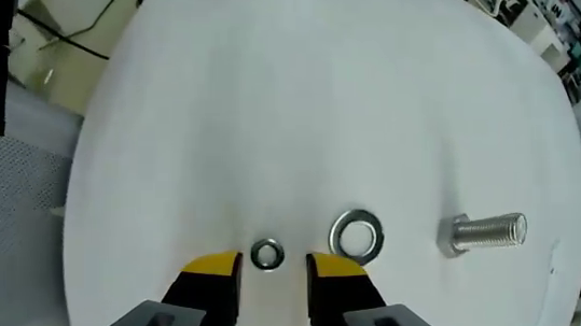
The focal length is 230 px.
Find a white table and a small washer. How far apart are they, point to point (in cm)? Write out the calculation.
White table: pixel (290, 75), depth ≈ 15.8 cm
Small washer: pixel (266, 255), depth ≈ 12.1 cm
Offset across the image ≈ 11.6 cm
Depth offset = 15.8 - 12.1 = 3.7 cm
Straight-line distance = √(offset across the image² + depth offset²) = √(11.6² + 3.7²) = 12.2 cm
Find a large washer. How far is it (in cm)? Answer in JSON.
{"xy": [357, 235], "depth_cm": 12.2}
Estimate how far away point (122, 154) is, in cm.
14.3
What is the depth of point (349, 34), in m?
0.173
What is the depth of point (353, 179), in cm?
13.3
